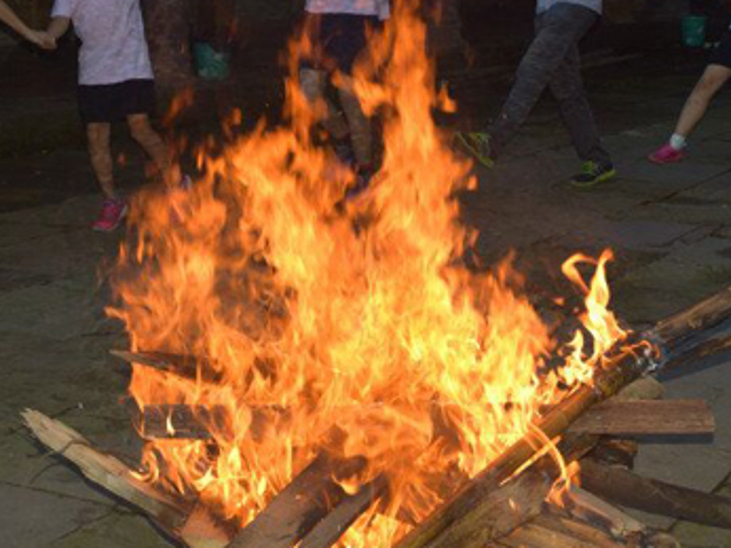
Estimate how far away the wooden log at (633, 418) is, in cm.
364.8
